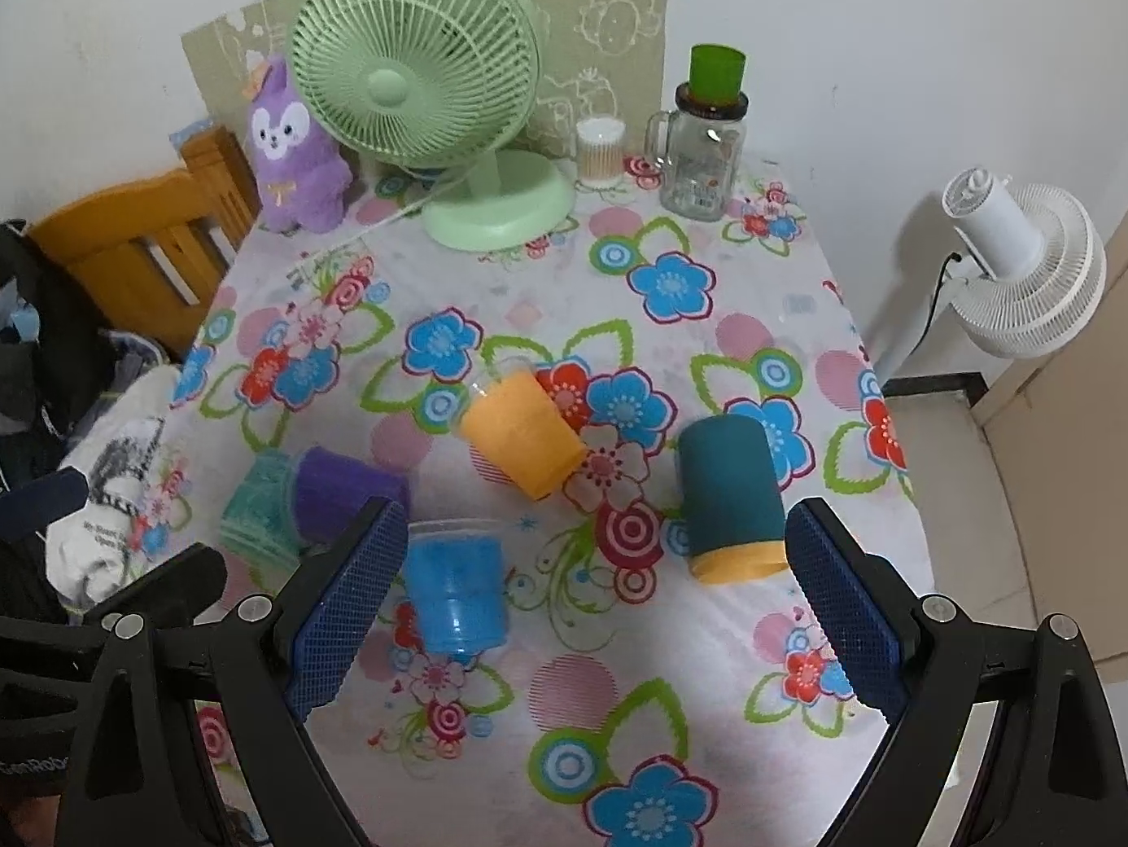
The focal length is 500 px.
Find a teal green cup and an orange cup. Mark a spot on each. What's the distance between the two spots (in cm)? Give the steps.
Teal green cup: pixel (256, 509), depth ≈ 28.0 cm
Orange cup: pixel (521, 432), depth ≈ 32.2 cm
Difference in the image plane ≈ 19.6 cm
Depth difference = 32.2 − 28.0 = 4.2 cm
Straight-line distance = √(difference in the image plane² + depth difference²) = √(19.6² + 4.2²) = 20.0 cm
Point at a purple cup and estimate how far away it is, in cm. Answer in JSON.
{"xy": [346, 489], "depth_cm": 29.6}
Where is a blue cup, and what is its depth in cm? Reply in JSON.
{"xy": [454, 582], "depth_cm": 27.0}
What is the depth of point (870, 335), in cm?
95.3
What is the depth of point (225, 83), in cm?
43.4
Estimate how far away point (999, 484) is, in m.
1.057
